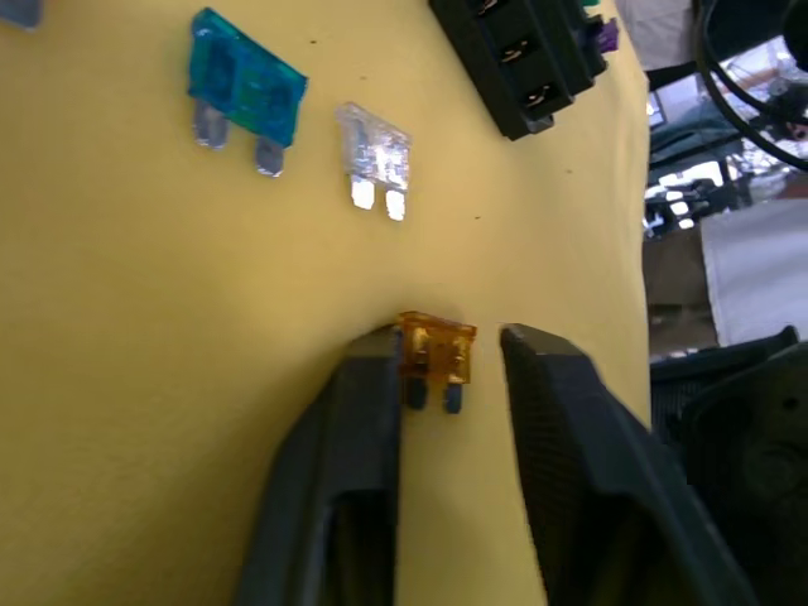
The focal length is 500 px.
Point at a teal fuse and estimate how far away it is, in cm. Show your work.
Pixel: (243, 85)
Edges: (189, 68), (295, 119)
Apparent size = sqrt((295 - 189)^2 + (119 - 68)^2) = 118 px
True size: about 1.8 cm
Distance = focal length * true size / apparent size = 500 * 1.8 / 118 = 7.6 cm
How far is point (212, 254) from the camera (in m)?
0.071
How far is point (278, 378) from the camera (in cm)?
7.3
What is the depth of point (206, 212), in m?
0.072
